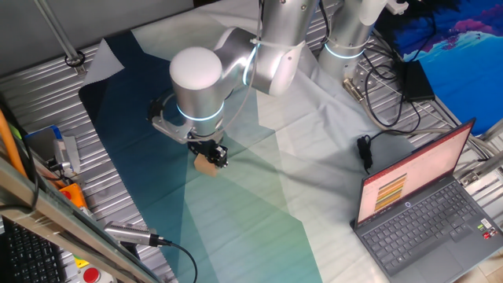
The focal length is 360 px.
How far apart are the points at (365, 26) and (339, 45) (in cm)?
9.6
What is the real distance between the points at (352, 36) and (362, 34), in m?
0.029
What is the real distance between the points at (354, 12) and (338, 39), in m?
0.107
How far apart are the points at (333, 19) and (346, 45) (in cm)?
8.3
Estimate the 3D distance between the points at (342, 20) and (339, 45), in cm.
8.5
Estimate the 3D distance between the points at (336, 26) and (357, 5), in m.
0.109
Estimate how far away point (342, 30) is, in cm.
100.2
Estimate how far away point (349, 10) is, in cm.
94.6
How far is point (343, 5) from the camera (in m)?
0.955
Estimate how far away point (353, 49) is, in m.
1.052
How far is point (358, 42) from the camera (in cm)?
103.3
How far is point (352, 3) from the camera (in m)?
0.917
